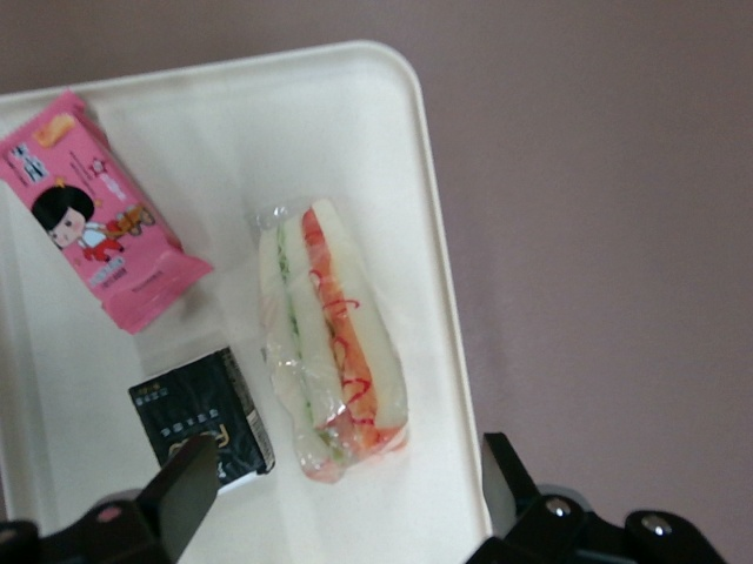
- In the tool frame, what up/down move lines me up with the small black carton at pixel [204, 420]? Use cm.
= down by 2.9
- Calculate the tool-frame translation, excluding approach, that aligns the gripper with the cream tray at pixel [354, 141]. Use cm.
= left by 0.7; up by 12.2
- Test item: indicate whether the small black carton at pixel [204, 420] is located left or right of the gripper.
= left
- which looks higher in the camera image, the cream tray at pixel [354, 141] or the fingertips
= the cream tray at pixel [354, 141]
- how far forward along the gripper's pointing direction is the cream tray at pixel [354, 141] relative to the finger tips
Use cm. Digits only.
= 13.2
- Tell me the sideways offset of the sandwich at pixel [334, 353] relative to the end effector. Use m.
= left by 0.012
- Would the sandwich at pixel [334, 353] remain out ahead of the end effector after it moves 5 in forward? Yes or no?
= no
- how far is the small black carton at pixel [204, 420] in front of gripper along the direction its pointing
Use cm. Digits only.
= 7.8
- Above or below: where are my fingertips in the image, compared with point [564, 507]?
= above
